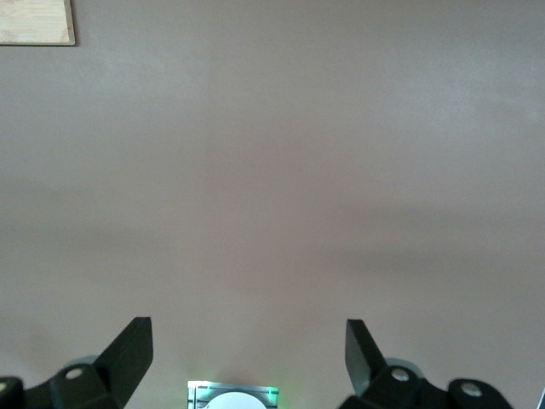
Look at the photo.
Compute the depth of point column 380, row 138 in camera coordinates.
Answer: 22.7 inches
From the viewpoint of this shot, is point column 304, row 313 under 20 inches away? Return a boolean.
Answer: false
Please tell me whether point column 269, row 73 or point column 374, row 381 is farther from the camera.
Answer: point column 269, row 73
